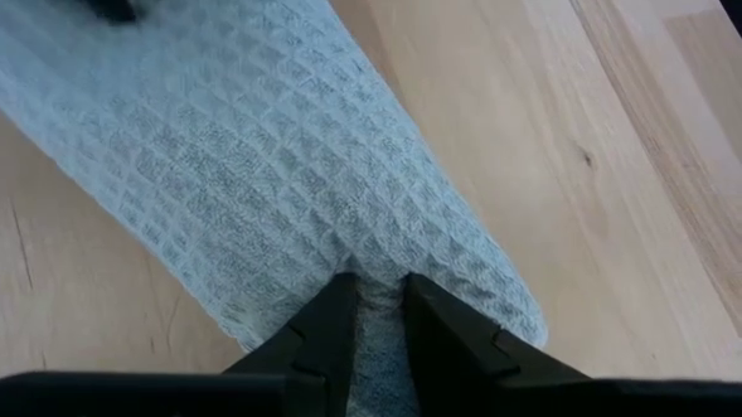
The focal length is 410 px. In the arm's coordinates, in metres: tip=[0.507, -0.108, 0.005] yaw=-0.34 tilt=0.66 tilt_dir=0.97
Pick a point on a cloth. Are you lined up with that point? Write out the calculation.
Cloth: pixel (214, 112)
Spot straight below the gripper: (380, 297)
Gap right in the image ≈ -0.045 m
Gap up in the image ≈ 0.043 m
Image right, in the arm's axes = (cos(yaw), sin(yaw)) = (cos(-0.34), sin(-0.34)) = (0.943, -0.333)
Image up, in the arm's axes = (-sin(yaw), cos(yaw)) = (0.333, 0.943)
Move = gap right * image right + gap up * image up = -0.045 * (0.943, -0.333) + 0.043 * (0.333, 0.943) = (-0.028, 0.056) m
Goal = tip + move = (0.507, -0.108) + (-0.028, 0.056) = (0.479, -0.052) m
Length of the move = sqrt((-0.028)^2 + 0.056^2) = 0.063 m
Lined up (within 0.02 m)? 0.063 >= 0.02, so no
